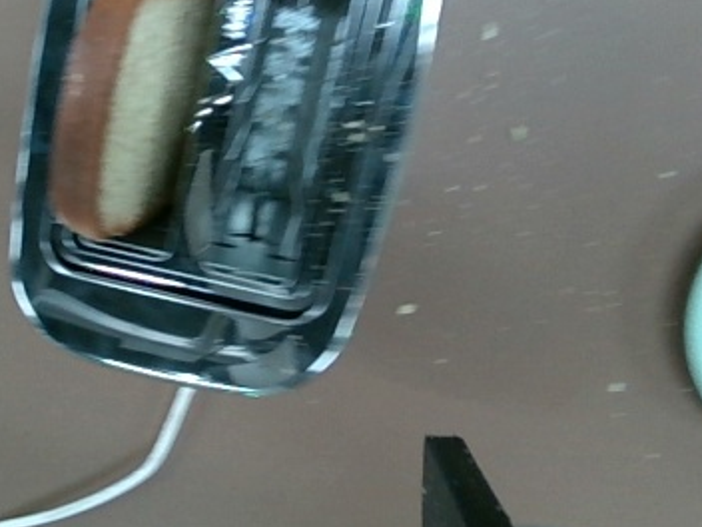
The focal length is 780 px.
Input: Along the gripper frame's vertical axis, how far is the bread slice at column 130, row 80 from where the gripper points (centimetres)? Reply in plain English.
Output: 8 centimeters up.
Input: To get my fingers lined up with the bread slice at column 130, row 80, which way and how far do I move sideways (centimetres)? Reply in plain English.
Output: About 3 centimeters to the left.
